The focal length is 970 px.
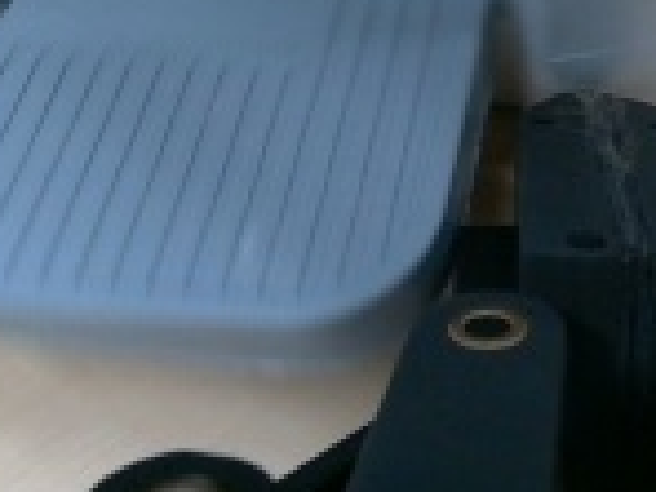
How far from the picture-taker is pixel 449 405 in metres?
0.06

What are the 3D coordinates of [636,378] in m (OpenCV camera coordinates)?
(0.024, 0.011, 0.074)

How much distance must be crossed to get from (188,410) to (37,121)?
35mm

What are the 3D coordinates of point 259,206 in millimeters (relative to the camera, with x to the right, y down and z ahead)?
(-6, -4, 87)

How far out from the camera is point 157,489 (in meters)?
0.06

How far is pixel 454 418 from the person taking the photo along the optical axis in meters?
0.06

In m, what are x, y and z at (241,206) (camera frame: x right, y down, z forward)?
(-0.007, -0.004, 0.088)

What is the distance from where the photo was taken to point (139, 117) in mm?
94

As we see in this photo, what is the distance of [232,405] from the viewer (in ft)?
0.36

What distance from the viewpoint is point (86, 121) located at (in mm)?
96

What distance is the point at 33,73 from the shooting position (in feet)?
0.33

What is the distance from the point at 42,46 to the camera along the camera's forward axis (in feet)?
0.33

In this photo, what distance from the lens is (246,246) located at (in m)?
0.09
